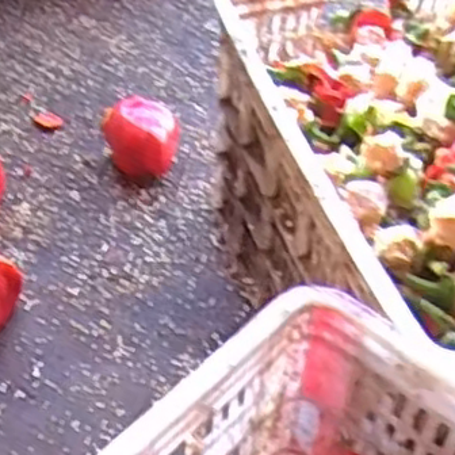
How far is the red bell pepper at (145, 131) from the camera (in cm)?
109.1
